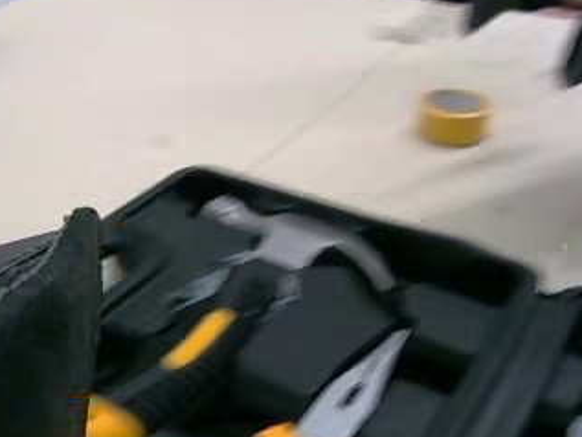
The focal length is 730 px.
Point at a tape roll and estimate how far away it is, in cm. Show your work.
Pixel: (452, 116)
Endpoints: (419, 117), (489, 117)
Apparent size = 489 - 419 = 70 px
Physical size: about 4.6 cm
Depth = focal length * physical size / apparent size = 730 * 4.6 / 70 = 48.0 cm
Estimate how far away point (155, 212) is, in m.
0.361
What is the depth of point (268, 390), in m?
0.260
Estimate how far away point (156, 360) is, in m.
0.268
